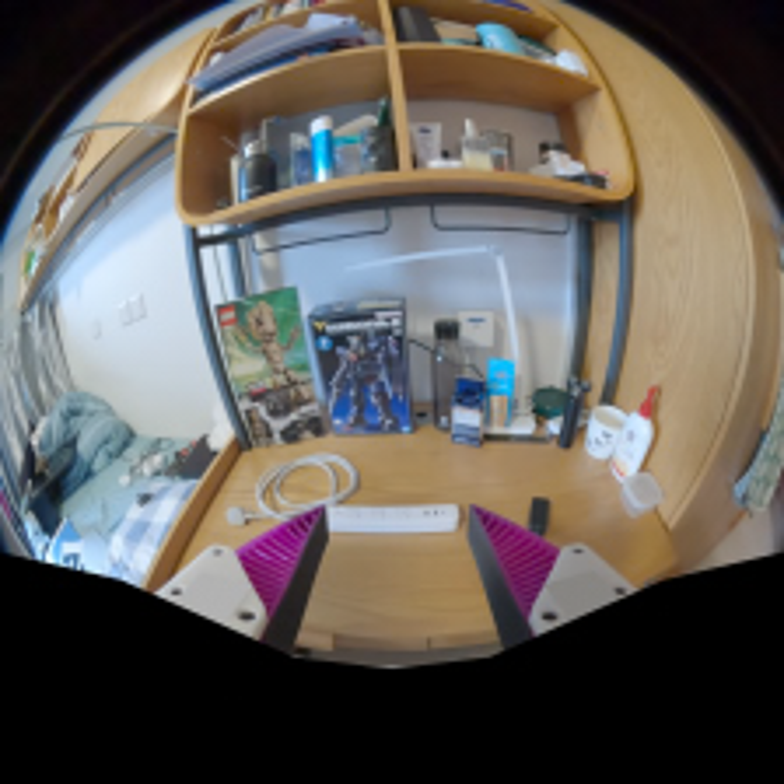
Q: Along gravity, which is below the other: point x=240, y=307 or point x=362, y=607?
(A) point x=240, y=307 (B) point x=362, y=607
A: (B) point x=362, y=607
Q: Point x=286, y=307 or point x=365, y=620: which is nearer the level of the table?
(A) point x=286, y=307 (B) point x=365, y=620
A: (B) point x=365, y=620
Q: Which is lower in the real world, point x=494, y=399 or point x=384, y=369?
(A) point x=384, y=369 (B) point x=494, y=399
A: (B) point x=494, y=399
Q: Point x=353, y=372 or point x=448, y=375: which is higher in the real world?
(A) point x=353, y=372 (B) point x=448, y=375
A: (A) point x=353, y=372
